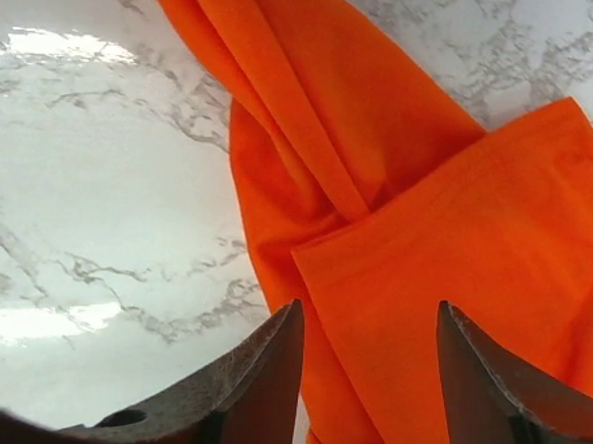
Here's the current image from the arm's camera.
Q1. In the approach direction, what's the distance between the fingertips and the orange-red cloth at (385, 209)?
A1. Estimated 0.058 meters.

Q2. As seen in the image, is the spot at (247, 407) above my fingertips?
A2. No.

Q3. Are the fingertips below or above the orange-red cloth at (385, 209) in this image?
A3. The fingertips appear below the orange-red cloth at (385, 209) in the image.

